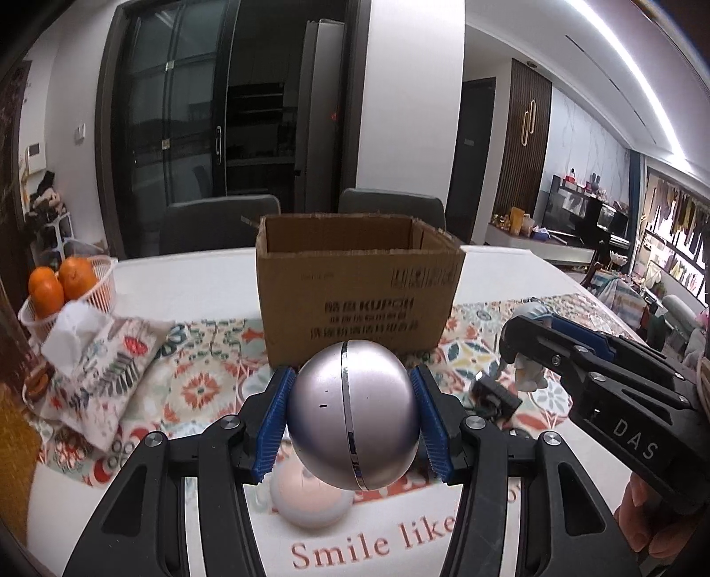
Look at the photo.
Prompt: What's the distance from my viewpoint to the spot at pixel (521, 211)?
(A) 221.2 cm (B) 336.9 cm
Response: (A) 221.2 cm

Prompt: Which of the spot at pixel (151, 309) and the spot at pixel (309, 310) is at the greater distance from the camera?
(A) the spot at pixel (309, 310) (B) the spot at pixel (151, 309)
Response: (B) the spot at pixel (151, 309)

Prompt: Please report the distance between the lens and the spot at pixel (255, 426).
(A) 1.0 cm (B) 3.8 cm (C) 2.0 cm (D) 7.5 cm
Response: (D) 7.5 cm

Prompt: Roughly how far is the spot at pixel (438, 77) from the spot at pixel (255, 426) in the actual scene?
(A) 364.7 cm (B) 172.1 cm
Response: (B) 172.1 cm

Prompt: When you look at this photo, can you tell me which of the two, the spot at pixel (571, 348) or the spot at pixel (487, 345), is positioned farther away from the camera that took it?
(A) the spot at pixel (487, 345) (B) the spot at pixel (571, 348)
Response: (A) the spot at pixel (487, 345)

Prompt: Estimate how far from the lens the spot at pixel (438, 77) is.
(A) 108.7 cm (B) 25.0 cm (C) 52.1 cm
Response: (A) 108.7 cm

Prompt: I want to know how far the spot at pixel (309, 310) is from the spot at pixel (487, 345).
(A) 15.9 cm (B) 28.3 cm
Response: (B) 28.3 cm

